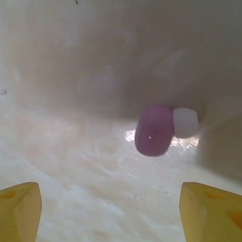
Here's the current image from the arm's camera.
Operator: Across and up/down, how far is the pink earbud @ [153, 130] from where the TCP is pointing? [centimetres] Round it.
Robot: That's 2 centimetres right and 2 centimetres up.
